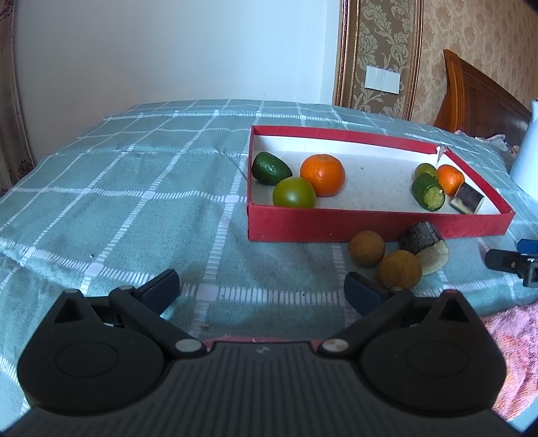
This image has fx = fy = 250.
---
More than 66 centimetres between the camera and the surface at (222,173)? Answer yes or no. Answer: No.
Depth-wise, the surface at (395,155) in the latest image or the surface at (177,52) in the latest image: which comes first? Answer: That's the surface at (395,155) in the latest image.
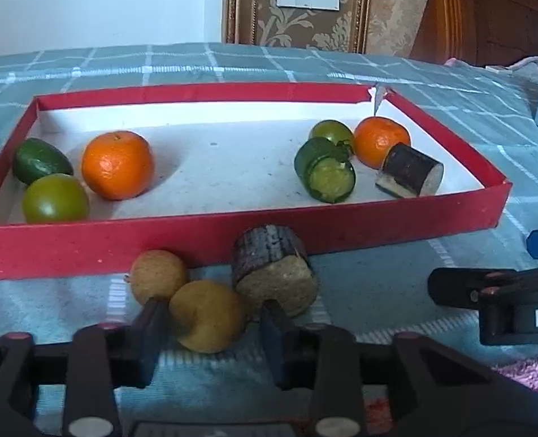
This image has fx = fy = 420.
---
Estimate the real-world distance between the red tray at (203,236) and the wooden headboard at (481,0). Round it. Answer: I'd say 136 centimetres.
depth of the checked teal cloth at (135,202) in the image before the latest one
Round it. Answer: Looks like 23 centimetres.
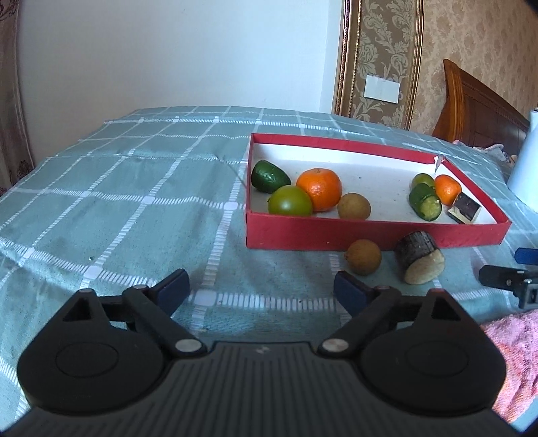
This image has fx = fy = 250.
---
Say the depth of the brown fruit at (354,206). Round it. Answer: It's about 21 centimetres away.
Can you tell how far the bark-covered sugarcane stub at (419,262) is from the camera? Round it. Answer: It's about 15 centimetres away.
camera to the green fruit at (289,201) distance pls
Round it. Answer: Its depth is about 20 centimetres.
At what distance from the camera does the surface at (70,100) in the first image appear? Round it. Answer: The depth is 66 centimetres.
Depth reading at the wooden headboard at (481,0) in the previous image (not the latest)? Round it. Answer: It's 110 centimetres away.
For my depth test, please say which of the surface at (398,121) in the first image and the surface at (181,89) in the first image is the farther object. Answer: the surface at (181,89) in the first image
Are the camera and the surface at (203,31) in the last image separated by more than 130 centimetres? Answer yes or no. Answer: No.
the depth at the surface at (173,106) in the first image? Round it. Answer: Its depth is about 58 centimetres.
